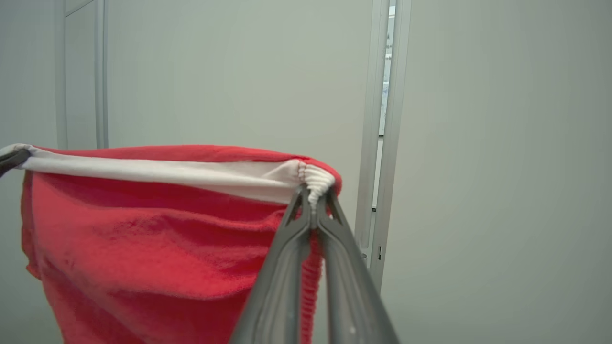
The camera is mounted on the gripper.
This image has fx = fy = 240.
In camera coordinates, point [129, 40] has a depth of 70.0 centimetres.
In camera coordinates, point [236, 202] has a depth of 14.6 centimetres.
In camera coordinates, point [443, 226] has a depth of 43.1 centimetres.
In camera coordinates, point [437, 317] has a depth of 46.0 centimetres.
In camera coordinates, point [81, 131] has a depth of 84.3 centimetres.
